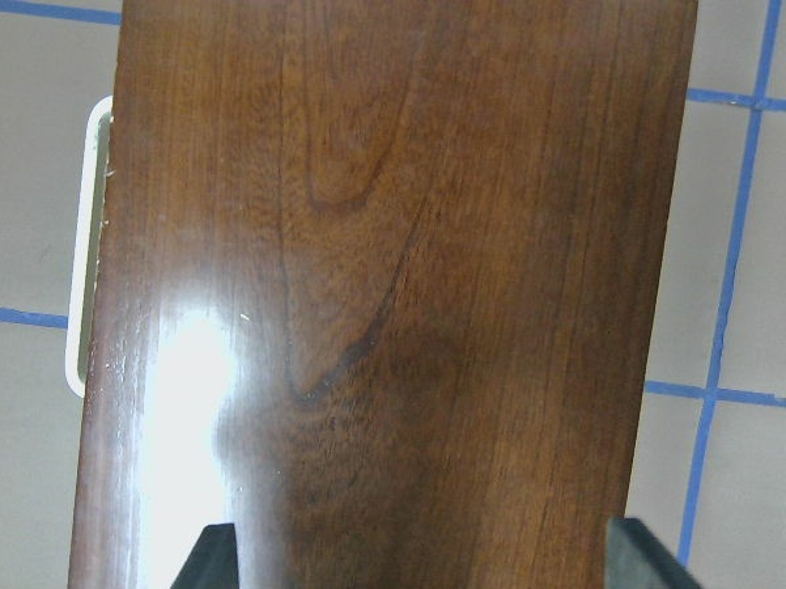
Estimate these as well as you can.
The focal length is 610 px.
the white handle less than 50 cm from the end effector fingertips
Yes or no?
Yes.

